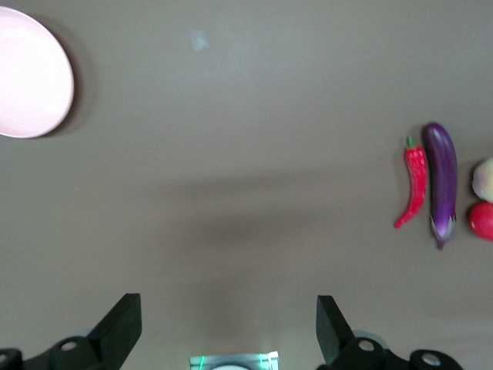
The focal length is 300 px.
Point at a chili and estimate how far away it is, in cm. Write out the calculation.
Pixel: (413, 180)
Endpoints: (408, 221), (418, 145)
Size in the image = √((418 − 408)² + (221 − 145)²) = 77 px
Actual size ≈ 14.5 cm
Distance = focal length × actual size / size in the image = 300 × 14.5 / 77 = 56.5 cm
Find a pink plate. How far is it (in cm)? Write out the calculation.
Pixel: (31, 72)
Endpoints: (37, 21), (37, 136)
Size in the image = 136 − 21 = 115 px
Actual size ≈ 18.0 cm
Distance = focal length × actual size / size in the image = 300 × 18.0 / 115 = 47.0 cm
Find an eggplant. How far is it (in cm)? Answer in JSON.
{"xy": [441, 183], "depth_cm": 53.3}
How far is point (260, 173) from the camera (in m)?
0.552
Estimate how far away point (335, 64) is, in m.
0.504
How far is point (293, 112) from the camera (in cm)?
52.4
